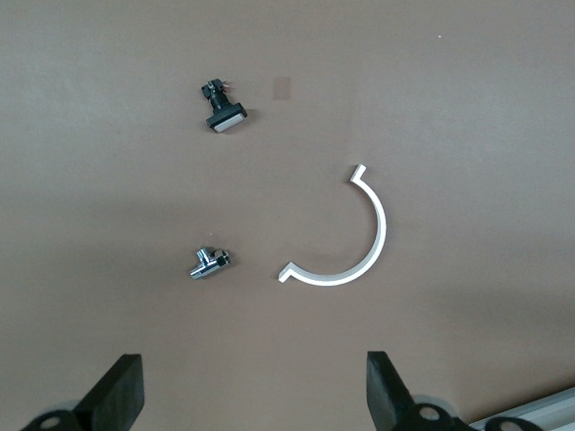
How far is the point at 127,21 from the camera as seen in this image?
49.7 centimetres

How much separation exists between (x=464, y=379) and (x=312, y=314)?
0.810ft

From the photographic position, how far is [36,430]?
9.8 cm

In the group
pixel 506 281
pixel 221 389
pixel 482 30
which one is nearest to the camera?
pixel 482 30

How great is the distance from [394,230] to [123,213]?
1.261 feet

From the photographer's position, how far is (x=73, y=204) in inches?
21.13

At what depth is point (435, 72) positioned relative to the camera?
497 millimetres

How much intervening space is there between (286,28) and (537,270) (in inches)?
18.78

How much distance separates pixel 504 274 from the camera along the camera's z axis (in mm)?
536

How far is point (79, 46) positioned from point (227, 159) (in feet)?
0.814

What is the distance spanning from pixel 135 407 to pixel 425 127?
47.8cm

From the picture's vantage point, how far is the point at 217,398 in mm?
577

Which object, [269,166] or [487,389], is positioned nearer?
[269,166]

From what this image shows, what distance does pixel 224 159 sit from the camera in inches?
20.53

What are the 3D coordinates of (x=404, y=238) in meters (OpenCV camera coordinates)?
(0.163, 0.031, 0.532)

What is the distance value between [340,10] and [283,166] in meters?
0.213

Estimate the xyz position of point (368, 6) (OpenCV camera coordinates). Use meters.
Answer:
(0.104, -0.268, 0.487)

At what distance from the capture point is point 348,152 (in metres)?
0.516

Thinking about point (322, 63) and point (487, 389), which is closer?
point (322, 63)

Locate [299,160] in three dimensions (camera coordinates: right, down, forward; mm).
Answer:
(17, -75, 519)

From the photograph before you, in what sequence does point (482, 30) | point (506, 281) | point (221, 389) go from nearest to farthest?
1. point (482, 30)
2. point (506, 281)
3. point (221, 389)

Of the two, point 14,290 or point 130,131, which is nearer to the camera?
point 130,131

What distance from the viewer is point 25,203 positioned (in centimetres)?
53.8
